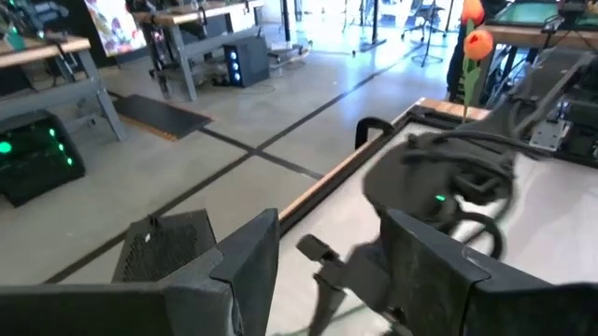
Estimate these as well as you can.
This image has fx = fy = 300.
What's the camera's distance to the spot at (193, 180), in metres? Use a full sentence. The spot at (193, 180) has a depth from the camera of 2.13 meters.
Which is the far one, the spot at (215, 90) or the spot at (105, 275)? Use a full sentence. Comparing the spot at (215, 90) with the spot at (105, 275), the object at greater depth is the spot at (215, 90).
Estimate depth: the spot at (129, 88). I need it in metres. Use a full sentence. Seen from the camera, the spot at (129, 88) lies at a depth of 3.72 meters.
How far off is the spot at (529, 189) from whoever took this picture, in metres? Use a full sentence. The depth of the spot at (529, 189) is 0.60 meters.
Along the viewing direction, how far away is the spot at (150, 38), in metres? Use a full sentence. Seen from the camera, the spot at (150, 38) lies at a depth of 3.31 meters.
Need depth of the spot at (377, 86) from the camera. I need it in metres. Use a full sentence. In camera coordinates, the spot at (377, 86) has a depth of 3.37 meters.
